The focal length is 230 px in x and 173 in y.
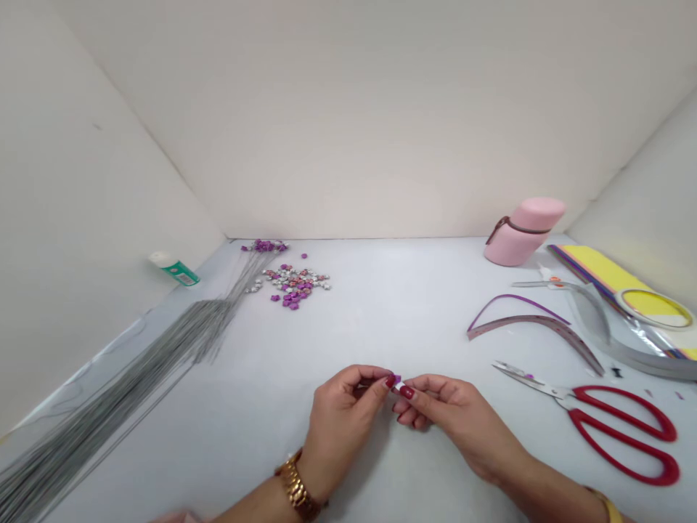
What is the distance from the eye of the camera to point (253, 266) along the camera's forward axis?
0.468 meters

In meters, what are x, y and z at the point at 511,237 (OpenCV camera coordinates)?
(0.294, -0.057, 0.390)

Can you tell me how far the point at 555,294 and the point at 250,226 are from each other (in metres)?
0.653

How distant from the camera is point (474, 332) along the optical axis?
0.321 m

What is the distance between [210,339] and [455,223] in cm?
58.5

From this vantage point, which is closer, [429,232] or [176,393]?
[176,393]

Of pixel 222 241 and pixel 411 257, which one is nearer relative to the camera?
pixel 411 257

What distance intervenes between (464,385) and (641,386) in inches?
9.95

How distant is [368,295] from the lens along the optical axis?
1.303 ft

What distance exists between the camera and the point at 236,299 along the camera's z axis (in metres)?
0.402

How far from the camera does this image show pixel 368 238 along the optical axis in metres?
0.552

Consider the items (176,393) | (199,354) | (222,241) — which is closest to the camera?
(176,393)

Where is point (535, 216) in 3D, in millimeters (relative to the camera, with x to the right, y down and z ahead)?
(308, -99, 353)

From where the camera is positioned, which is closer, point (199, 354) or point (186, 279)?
point (199, 354)

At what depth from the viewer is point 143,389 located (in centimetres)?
29.8

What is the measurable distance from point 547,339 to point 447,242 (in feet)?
0.989

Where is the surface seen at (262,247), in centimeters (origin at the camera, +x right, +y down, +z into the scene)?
(-18.7, -4.0, 50.8)

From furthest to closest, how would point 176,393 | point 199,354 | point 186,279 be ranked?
point 186,279 → point 199,354 → point 176,393

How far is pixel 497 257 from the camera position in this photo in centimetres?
43.3

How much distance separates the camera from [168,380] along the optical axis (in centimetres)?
30.7

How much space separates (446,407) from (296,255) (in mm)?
407

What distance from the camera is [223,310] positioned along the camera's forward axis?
38.4 centimetres

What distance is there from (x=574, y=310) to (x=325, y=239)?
0.494 meters
